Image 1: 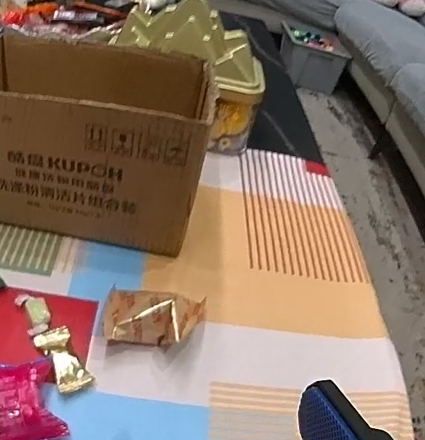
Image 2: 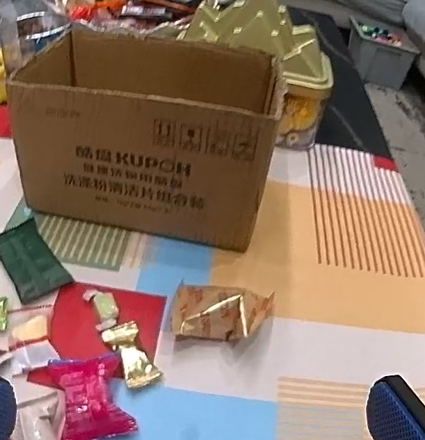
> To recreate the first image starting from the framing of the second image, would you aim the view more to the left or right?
Right.
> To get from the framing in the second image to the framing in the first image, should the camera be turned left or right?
Right.
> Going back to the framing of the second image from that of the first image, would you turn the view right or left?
Left.
